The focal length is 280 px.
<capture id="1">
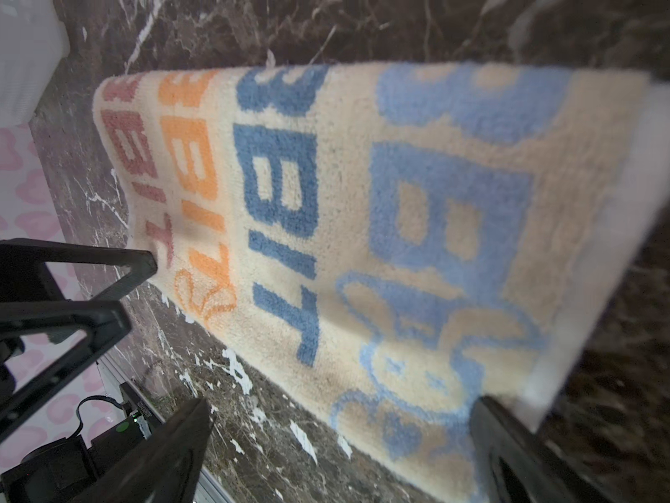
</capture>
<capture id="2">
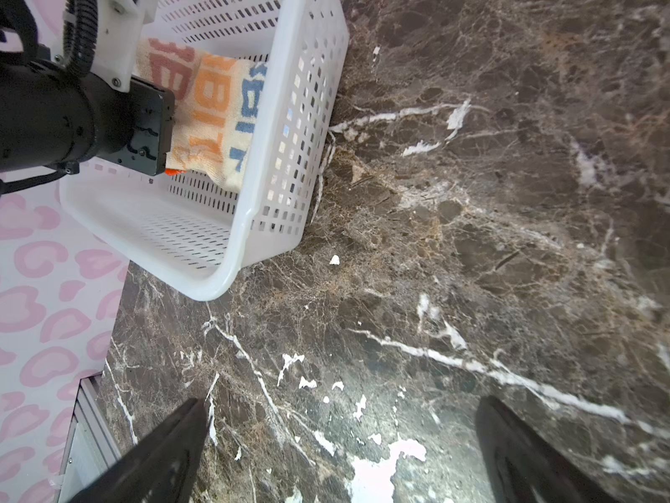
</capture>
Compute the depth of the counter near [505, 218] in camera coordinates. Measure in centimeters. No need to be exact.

18

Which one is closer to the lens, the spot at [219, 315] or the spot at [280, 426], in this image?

spot at [280, 426]

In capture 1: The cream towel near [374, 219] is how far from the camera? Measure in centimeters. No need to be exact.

9

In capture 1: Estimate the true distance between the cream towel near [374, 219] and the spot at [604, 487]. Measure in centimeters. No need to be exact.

10

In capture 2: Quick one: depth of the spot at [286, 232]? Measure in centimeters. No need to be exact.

24

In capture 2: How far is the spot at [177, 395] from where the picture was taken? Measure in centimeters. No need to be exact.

37

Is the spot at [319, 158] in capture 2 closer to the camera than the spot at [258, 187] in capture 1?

no

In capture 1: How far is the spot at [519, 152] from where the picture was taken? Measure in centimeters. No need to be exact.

7

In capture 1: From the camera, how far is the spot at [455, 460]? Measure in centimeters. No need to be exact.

10

